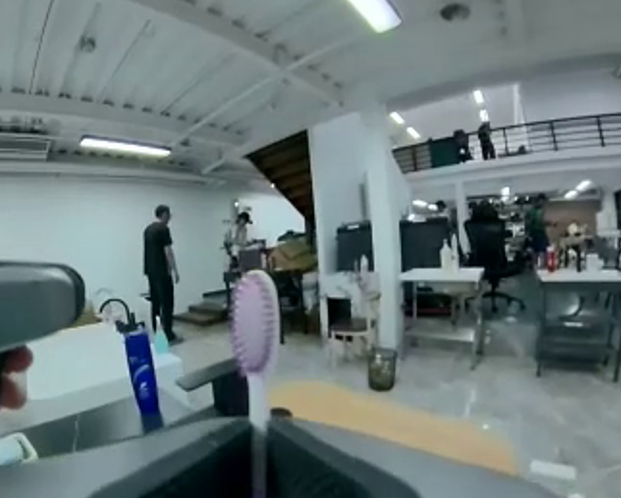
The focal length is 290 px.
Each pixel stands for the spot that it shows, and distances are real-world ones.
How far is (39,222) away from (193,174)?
2.557m

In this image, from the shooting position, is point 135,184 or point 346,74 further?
point 135,184

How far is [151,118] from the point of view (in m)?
2.986

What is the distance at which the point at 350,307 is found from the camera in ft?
9.433

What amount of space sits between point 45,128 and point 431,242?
471.1cm

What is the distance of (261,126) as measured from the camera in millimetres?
3811

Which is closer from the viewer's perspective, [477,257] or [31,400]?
[31,400]

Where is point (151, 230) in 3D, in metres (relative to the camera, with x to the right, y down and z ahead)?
(-1.952, -0.250, 3.265)

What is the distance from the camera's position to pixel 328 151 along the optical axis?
3.923 m

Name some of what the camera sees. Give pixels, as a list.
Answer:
- toothbrush (255, 334)

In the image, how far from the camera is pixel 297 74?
2.568 m

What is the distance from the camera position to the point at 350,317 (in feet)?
9.156

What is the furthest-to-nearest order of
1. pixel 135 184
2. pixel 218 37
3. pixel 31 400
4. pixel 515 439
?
pixel 135 184 → pixel 218 37 → pixel 515 439 → pixel 31 400

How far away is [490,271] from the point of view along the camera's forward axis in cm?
303.0

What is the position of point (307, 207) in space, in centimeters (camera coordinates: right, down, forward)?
(-4.5, -76.1, 535.0)

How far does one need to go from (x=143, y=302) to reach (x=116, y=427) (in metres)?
4.469

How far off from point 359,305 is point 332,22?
2.458 meters

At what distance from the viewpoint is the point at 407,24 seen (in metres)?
2.159
